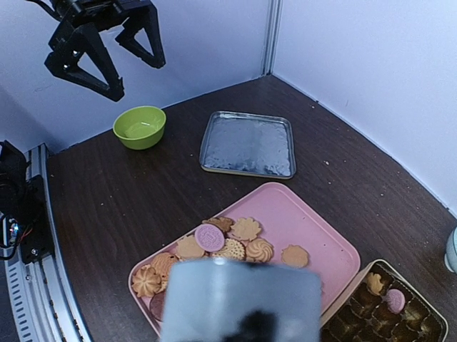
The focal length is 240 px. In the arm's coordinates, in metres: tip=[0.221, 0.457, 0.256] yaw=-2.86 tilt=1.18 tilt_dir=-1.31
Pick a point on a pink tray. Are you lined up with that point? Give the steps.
Pink tray: pixel (289, 222)
Going straight down, the gripper lands at: (225, 338)
Error right in the picture ~ 0.103 m
Error up in the picture ~ 0.179 m
Picture right, in the arm's axes = (cos(yaw), sin(yaw)) = (cos(-2.86), sin(-2.86)) = (-0.961, -0.278)
Picture up, in the arm's axes = (-sin(yaw), cos(yaw)) = (0.278, -0.961)
Move = error right * picture right + error up * picture up = 0.103 * (-0.961, -0.278) + 0.179 * (0.278, -0.961) = (-0.049, -0.201) m
New position = tip + move = (0.221, 0.457) + (-0.049, -0.201) = (0.172, 0.256) m
Distance to move = sqrt((-0.049)**2 + (-0.201)**2) = 0.207 m
Lined up (within 0.02 m)? 0.207 >= 0.02, so no
